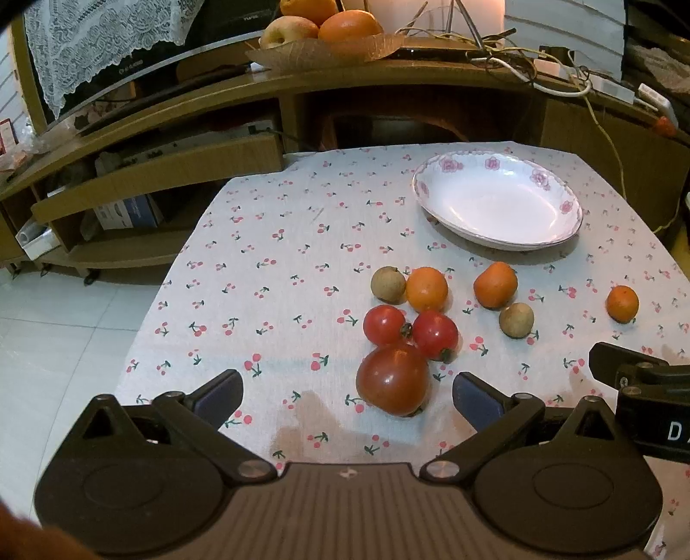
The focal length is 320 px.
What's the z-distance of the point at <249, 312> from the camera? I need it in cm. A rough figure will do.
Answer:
25 centimeters
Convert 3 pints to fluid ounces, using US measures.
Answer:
Three US pints equal 48 US fluid ounces.
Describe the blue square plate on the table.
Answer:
It's actually white and oval, with pink flowers.
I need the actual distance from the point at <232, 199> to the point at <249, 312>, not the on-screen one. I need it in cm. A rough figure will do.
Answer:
20 centimeters
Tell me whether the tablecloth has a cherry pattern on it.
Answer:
Yes, the tablecloth is printed with small cherries.
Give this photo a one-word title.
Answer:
Produce
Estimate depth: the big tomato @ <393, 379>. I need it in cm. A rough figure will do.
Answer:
16 centimeters
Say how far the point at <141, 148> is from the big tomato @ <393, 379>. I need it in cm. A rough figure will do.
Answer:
59 centimeters
